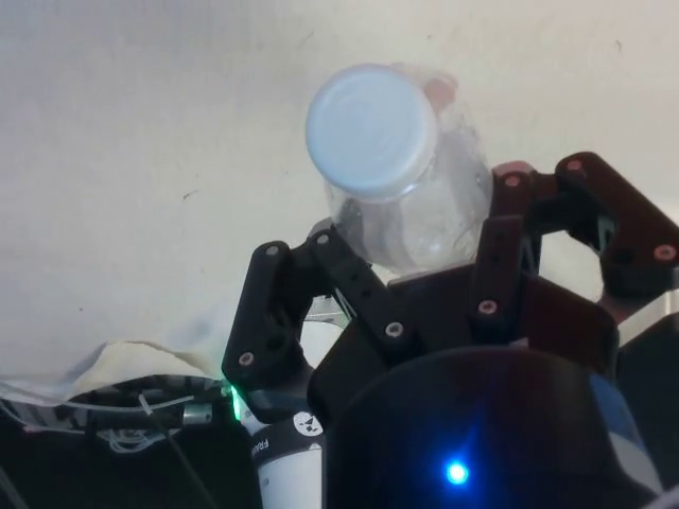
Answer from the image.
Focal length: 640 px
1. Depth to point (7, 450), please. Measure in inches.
38
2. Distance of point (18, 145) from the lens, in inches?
17
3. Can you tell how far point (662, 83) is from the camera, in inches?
20
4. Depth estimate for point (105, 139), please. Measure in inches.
18
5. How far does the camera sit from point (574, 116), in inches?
21
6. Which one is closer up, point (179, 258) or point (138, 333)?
point (179, 258)
